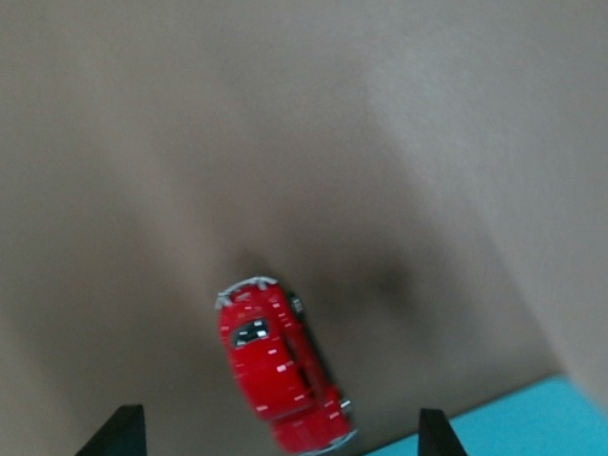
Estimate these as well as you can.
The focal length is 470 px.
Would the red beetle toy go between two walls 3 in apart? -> yep
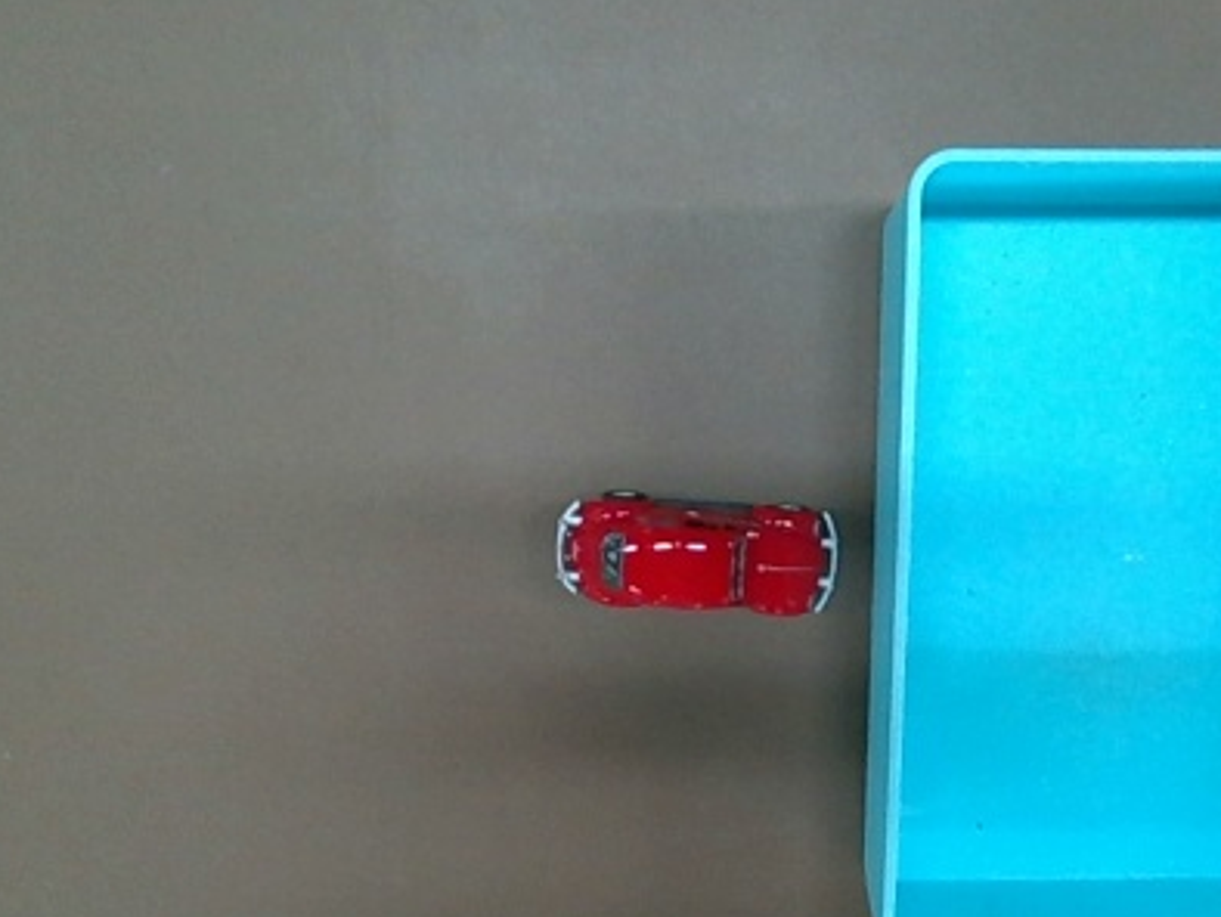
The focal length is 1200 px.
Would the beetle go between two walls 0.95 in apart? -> nope
